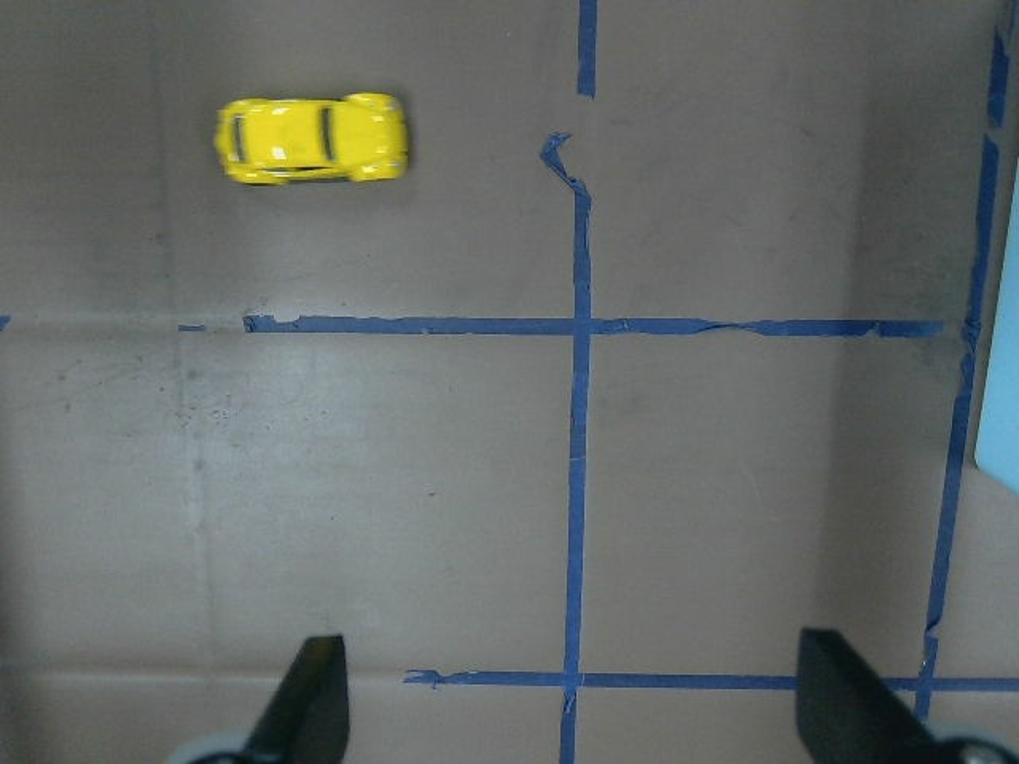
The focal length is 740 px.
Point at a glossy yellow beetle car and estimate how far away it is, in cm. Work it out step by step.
Pixel: (271, 142)
Edge pixels: (215, 144), (404, 134)
Apparent span = √((404 − 215)² + (144 − 134)²) = 189 px
Real span ≈ 10.9 cm
Depth = focal length × real span ÷ apparent span = 740 × 10.9 ÷ 189 = 42.7 cm
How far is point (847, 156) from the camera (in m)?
0.43
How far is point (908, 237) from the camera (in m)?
0.44
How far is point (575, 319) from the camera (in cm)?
45.5
